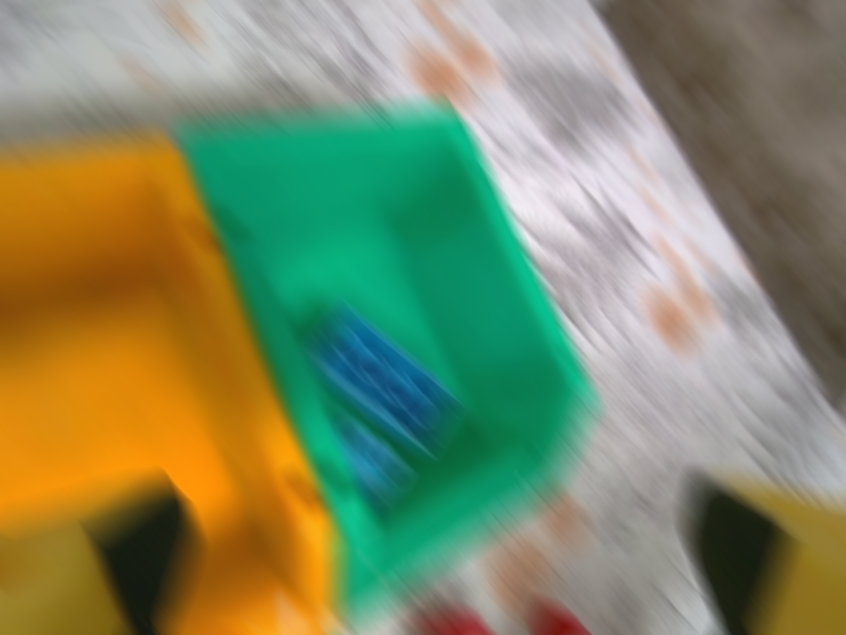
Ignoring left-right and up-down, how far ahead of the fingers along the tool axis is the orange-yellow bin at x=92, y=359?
108 mm
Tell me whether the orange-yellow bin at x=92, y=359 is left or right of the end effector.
left
